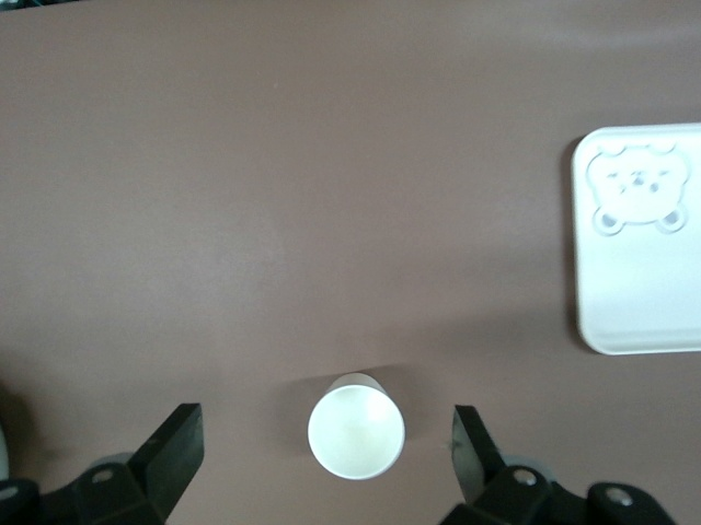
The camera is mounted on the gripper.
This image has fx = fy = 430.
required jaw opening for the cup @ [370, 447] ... 7.6 centimetres.
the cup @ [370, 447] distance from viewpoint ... 34.4 centimetres.
